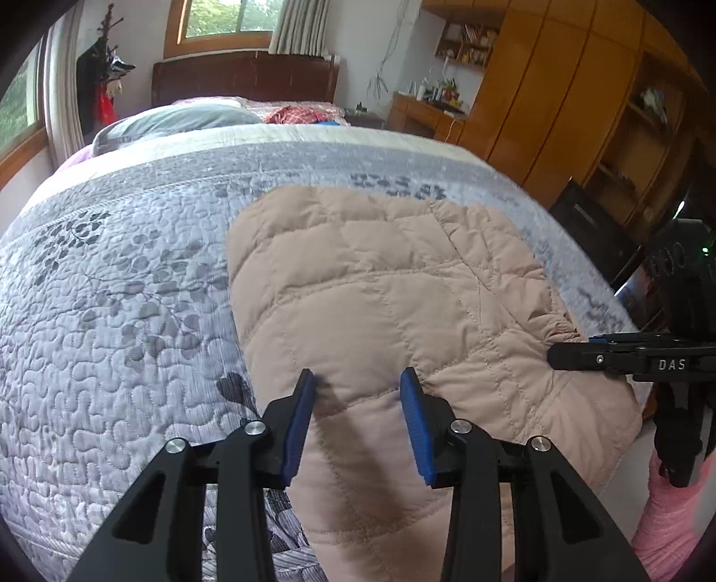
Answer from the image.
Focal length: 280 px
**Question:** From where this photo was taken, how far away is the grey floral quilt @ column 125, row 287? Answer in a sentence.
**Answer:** The grey floral quilt @ column 125, row 287 sits about 213 mm away.

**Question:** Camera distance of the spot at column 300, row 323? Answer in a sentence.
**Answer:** It's about 148 mm away.

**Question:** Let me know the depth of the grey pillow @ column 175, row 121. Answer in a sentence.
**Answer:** That's 639 mm.

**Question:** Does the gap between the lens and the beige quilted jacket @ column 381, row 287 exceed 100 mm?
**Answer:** Yes

